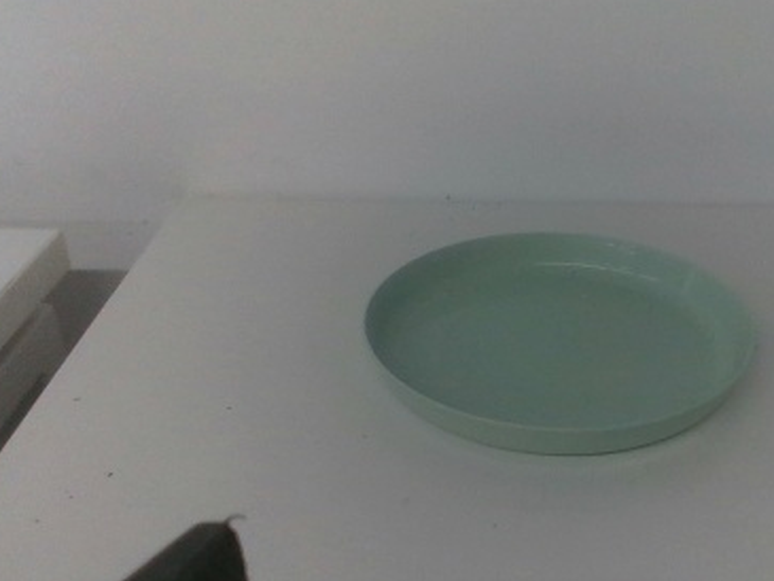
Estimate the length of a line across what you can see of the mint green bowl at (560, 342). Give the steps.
Real size ≈ 18.4 cm
Edge pixels: (370, 344), (753, 344)
Size in pixels = 753 − 370 = 383 px
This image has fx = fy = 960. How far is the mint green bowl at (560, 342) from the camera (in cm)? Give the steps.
Depth = focal length × real size ÷ size in pixels = 960 × 18.4 ÷ 383 = 46.1 cm
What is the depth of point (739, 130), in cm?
61.8
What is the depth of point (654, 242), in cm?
59.0
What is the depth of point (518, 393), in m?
0.438
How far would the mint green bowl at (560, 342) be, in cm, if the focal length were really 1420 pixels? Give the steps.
Depth = focal length × real size ÷ size in pixels = 1420 × 18.4 ÷ 383 = 68.2 cm
